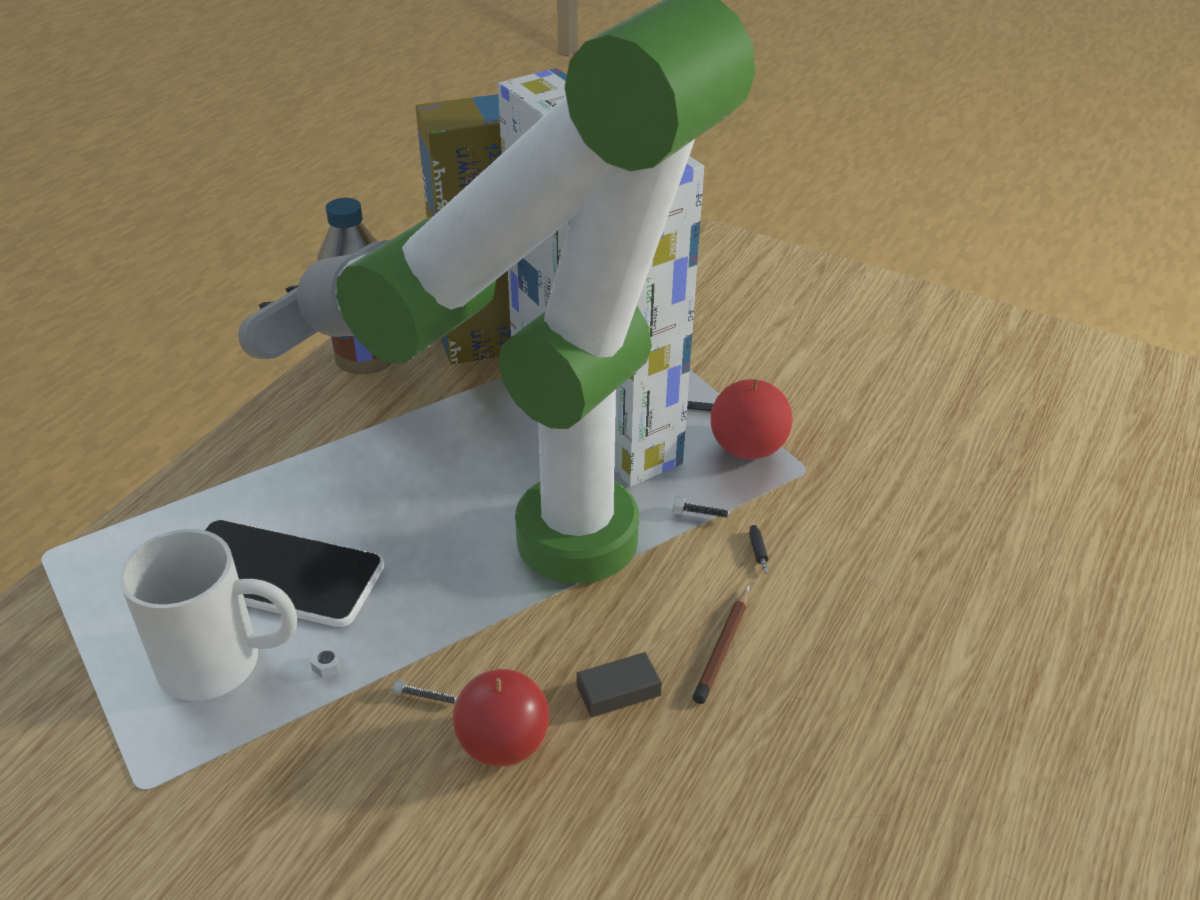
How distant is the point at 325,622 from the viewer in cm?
85.3

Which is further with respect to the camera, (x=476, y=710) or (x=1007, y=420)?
(x=1007, y=420)

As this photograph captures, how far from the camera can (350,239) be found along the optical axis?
100.8cm

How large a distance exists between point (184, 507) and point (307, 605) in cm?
16.6

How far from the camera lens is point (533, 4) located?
395.7cm

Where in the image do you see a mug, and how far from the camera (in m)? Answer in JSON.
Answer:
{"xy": [203, 626], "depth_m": 0.762}

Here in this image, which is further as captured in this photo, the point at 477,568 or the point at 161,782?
the point at 477,568

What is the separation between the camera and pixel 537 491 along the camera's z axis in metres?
0.91

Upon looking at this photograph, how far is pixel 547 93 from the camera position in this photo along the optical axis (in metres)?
0.90

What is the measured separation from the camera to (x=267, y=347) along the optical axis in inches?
34.41

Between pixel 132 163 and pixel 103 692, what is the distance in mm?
2605

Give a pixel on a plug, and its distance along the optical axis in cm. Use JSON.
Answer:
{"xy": [758, 547], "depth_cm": 90.8}

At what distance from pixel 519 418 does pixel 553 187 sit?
0.39 m

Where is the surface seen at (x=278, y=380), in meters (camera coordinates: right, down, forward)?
(-0.296, -0.064, 1.079)

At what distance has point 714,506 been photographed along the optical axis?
37.54 inches

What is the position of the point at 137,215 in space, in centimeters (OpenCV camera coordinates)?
(-113.6, -57.6, 287.4)

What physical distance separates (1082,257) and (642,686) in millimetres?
2334

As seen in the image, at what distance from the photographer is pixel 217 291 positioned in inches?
103.25

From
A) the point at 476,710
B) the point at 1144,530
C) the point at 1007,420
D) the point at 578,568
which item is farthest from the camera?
the point at 1007,420
